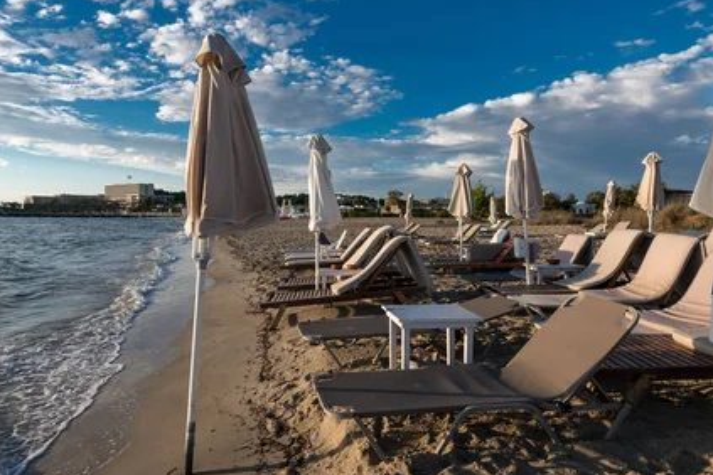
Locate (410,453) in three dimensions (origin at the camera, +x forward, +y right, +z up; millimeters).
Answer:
(2957, 288, -1206)

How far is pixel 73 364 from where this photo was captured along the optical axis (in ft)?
18.2

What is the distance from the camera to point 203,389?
4550 millimetres

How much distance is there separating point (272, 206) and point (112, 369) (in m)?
3.21

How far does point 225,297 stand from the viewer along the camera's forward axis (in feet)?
30.3

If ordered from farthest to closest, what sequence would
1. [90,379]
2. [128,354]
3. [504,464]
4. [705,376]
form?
[128,354] > [90,379] > [705,376] > [504,464]

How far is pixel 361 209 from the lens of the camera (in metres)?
68.9

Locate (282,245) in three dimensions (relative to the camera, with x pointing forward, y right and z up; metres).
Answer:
(19.62, -2.89, -0.29)

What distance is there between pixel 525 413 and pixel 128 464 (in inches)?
105

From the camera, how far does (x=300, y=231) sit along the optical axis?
28.3 m

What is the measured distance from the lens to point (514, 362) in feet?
11.7

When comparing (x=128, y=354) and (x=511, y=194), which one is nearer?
(x=128, y=354)

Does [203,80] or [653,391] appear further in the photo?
[653,391]

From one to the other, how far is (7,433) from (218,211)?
2.68 m

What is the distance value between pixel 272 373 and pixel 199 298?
1.99m

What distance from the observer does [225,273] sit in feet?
41.5

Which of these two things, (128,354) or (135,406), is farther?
(128,354)

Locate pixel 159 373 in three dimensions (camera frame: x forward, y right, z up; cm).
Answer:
(528, -208, -143)

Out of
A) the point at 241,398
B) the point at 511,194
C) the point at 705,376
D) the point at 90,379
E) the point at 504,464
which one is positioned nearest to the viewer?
the point at 504,464

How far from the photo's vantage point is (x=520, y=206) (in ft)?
27.1

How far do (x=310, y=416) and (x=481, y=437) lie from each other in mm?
1172

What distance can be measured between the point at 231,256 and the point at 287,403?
13.0 metres

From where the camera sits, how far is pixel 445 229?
28.6 meters
